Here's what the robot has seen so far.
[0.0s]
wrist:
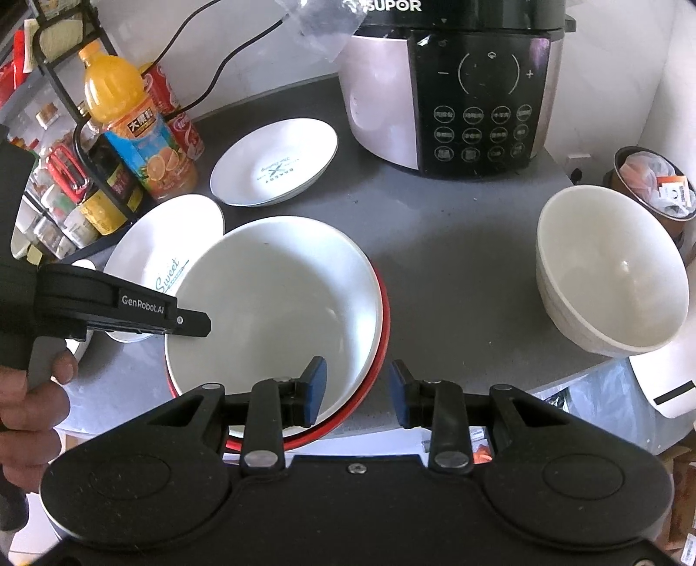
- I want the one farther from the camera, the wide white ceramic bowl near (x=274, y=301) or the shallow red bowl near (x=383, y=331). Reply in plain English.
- My answer is the wide white ceramic bowl.
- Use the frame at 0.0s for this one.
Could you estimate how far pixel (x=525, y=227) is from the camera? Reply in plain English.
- About 0.306 metres.
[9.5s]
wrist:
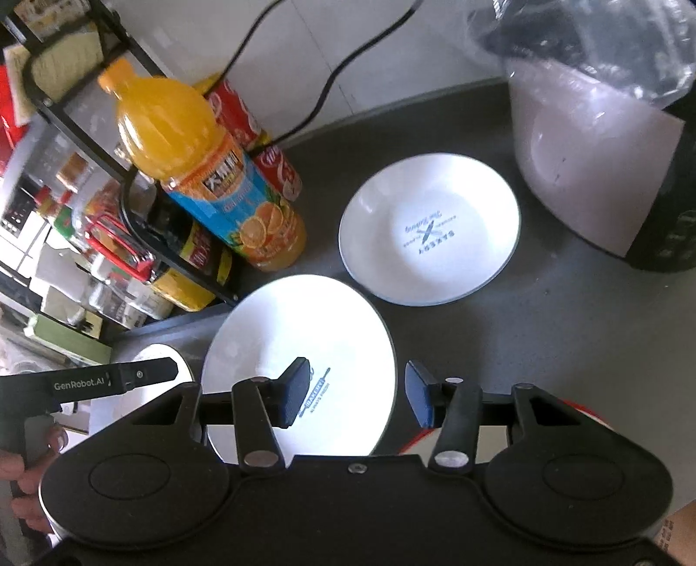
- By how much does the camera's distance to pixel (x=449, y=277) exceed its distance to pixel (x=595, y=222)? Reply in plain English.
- I'd say 0.082 metres.
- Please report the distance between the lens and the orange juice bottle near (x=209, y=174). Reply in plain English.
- Maybe 0.242 metres.
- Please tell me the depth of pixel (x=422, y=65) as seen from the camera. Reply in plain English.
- It's 0.326 metres away.
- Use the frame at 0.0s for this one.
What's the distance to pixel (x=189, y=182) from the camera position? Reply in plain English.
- Approximately 0.425 metres.
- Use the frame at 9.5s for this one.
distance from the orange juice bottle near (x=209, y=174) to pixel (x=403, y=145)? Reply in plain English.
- approx 0.258 metres
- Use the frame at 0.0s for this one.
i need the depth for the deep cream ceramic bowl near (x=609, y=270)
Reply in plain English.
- Maybe 0.241 metres.
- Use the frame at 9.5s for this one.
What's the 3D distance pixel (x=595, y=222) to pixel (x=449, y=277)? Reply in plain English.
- About 0.142 metres.
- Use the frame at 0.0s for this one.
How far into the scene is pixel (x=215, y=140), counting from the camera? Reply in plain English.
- The camera is 0.498 metres from pixel (x=215, y=140).
